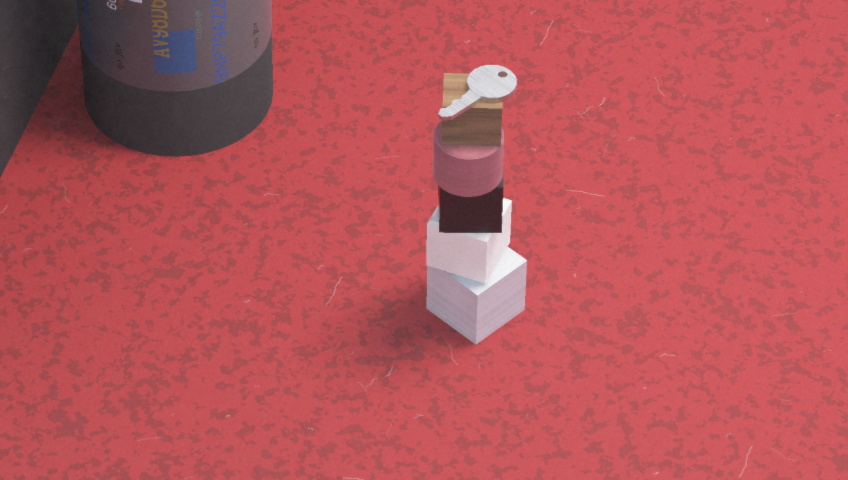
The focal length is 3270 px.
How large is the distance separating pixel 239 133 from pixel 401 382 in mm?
169

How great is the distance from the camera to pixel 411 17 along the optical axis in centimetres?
156.7

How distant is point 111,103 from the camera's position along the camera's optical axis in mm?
1485

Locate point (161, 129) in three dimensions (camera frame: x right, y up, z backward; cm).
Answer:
(-11.9, 5.0, -148.4)

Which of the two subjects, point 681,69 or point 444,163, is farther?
point 681,69

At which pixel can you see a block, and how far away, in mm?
(471, 121), 1335 mm

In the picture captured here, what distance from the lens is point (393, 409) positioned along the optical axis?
138.5 centimetres

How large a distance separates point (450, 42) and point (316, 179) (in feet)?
0.372

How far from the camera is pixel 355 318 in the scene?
4.670ft

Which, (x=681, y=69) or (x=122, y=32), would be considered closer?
(x=122, y=32)

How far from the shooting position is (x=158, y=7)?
1.433m

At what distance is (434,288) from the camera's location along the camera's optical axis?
1.415m

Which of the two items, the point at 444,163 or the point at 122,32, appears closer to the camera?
the point at 444,163

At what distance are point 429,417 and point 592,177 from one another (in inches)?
6.53

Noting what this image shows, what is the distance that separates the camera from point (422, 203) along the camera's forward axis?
147.5 cm

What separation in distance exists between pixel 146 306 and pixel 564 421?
19.2 cm

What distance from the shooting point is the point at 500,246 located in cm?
140.0

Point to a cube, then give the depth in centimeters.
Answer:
[478, 298], 139.4 centimeters

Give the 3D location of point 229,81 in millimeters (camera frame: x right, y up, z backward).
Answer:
(-88, 71, -1474)
